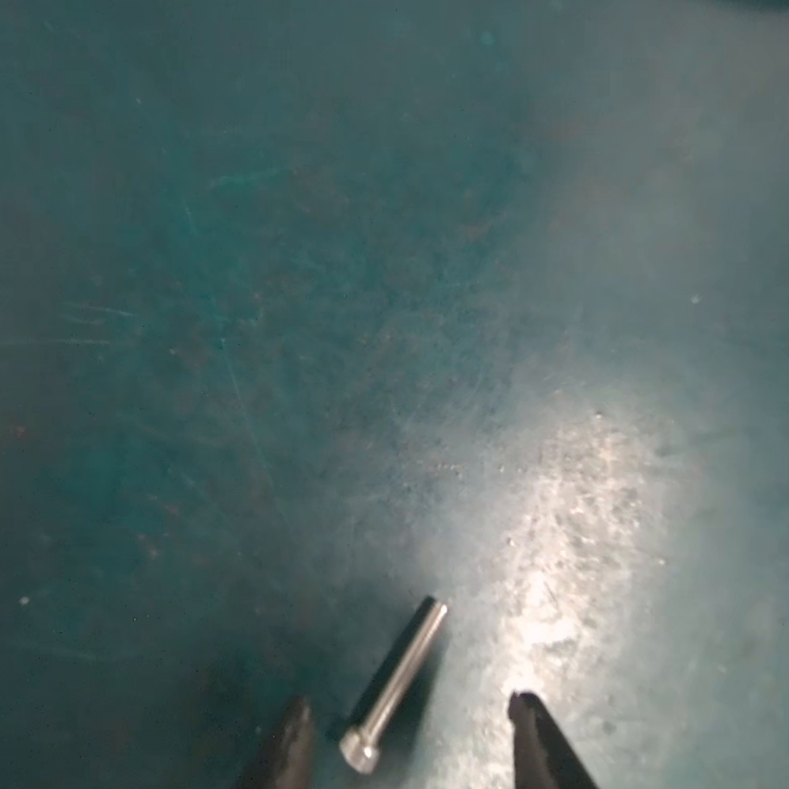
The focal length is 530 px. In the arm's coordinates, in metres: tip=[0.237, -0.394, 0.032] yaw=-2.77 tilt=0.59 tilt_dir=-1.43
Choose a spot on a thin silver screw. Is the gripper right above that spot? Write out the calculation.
Thin silver screw: pixel (393, 685)
Spot straight below the gripper: (392, 692)
Error right in the image ≈ 0.000 m
Error up in the image ≈ 0.001 m
Image right, in the arm's axes = (cos(yaw), sin(yaw)) = (cos(-2.77), sin(-2.77)) = (-0.932, -0.363)
Image up, in the arm's axes = (-sin(yaw), cos(yaw)) = (0.363, -0.932)
Move = error right * image right + error up * image up = 0.000 * (-0.932, -0.363) + 0.001 * (0.363, -0.932) = (0.000, -0.001) m
New position = tip + move = (0.237, -0.394) + (0.000, -0.001) = (0.237, -0.395) m
Length of the move = sqrt(0.000^2 + (-0.001)^2) = 0.001 m
Lined up (within 0.02 m)? 0.001 < 0.02, so yes
